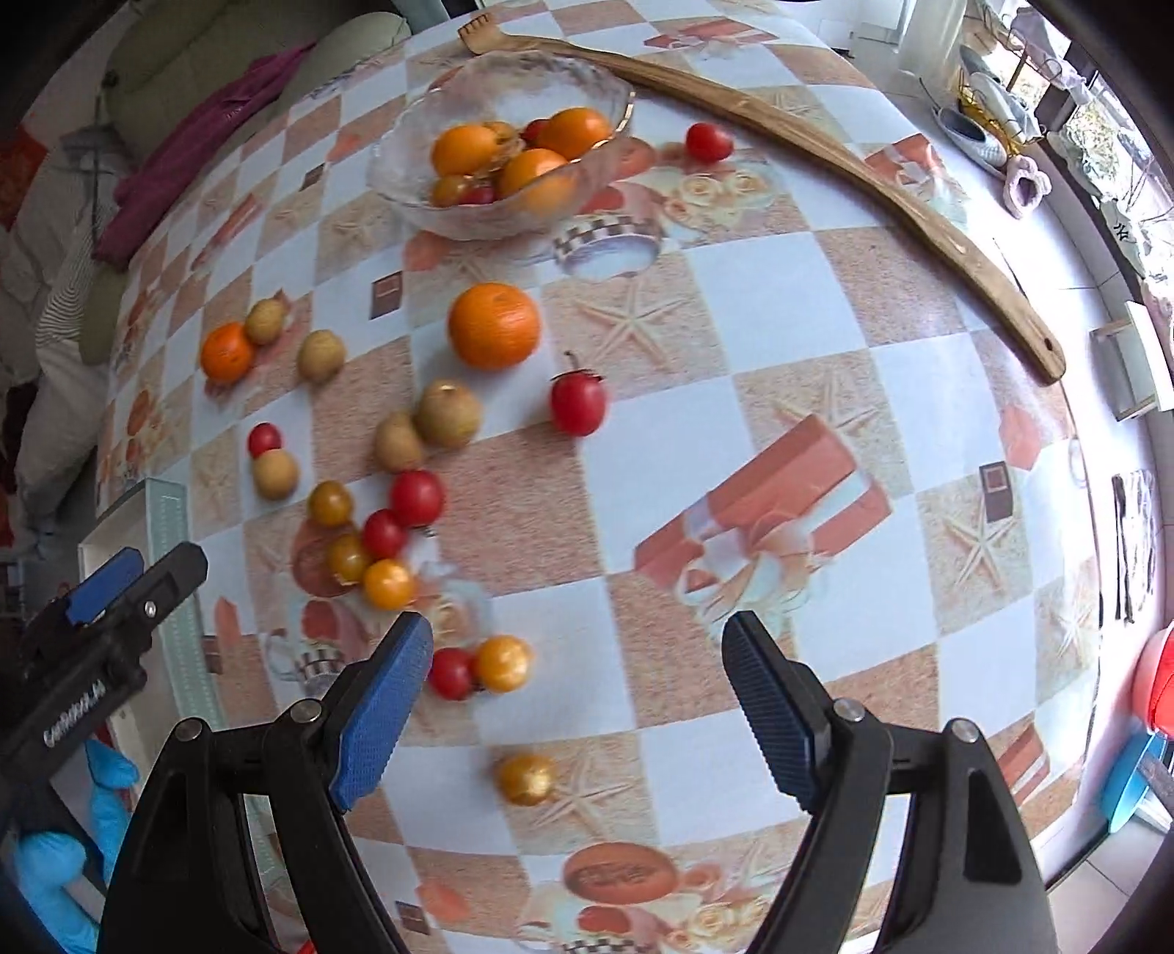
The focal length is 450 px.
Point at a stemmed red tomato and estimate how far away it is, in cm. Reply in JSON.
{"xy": [579, 402], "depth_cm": 15.7}
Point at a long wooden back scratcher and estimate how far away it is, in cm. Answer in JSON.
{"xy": [843, 161], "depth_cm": 14.9}
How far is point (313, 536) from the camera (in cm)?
19.6
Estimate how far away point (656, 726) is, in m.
0.16
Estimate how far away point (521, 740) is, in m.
0.17
